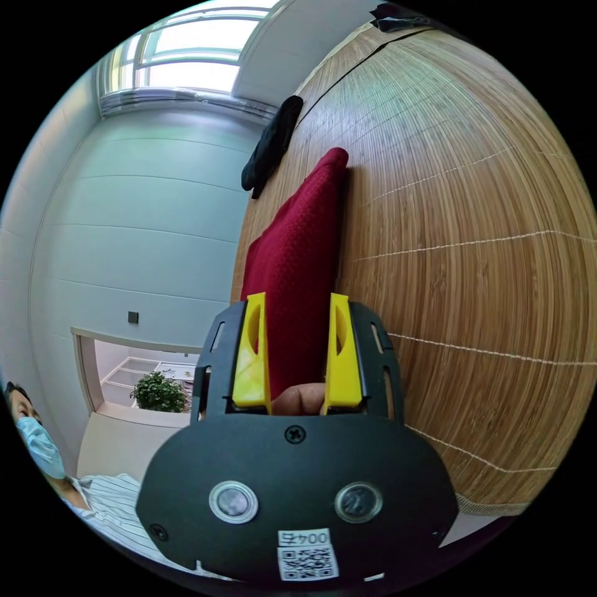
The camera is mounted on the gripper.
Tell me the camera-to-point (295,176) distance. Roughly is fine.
41 centimeters
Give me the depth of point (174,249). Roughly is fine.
145 centimeters
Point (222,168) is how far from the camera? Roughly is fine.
161 centimeters
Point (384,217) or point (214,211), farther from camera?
Point (214,211)
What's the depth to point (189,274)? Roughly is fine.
154 centimeters
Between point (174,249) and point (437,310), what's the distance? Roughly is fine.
200 centimeters
